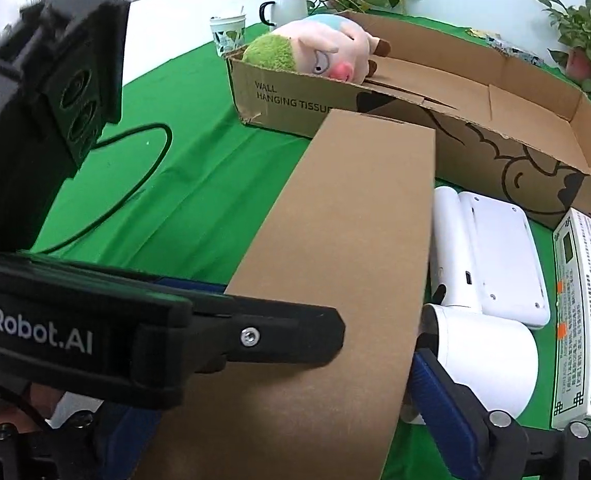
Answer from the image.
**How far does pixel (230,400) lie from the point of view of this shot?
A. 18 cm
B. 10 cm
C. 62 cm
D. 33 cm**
B

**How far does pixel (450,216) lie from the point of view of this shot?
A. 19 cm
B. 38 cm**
A

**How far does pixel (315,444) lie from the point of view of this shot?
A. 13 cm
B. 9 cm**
B

